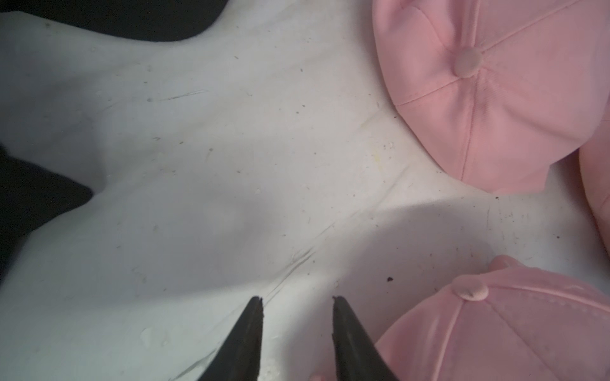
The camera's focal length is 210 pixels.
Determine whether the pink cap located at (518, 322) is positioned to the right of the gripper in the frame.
Yep
